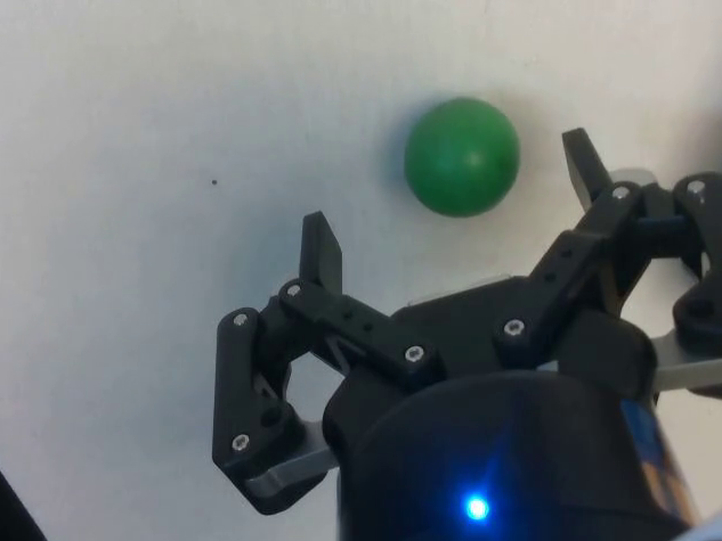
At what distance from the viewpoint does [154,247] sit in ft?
1.062

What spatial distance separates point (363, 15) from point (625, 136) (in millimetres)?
114

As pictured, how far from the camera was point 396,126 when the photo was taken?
0.280 m

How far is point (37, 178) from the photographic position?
30.3 centimetres

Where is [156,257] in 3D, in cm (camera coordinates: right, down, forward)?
(-9.6, -0.6, 32.8)

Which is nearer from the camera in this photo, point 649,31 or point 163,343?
point 649,31

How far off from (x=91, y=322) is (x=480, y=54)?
0.232 meters

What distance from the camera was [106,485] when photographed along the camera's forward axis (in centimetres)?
44.5

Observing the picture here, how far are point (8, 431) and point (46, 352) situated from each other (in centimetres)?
8.0

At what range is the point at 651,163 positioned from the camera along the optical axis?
28.5 centimetres

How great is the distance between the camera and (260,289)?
337mm

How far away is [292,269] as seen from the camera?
1.074ft

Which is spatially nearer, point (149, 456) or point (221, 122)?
point (221, 122)

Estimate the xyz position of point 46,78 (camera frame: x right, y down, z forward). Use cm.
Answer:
(-12.3, -7.5, 27.4)

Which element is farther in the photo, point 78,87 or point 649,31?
point 78,87

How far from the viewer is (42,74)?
0.274 meters

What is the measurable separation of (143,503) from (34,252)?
0.206 metres
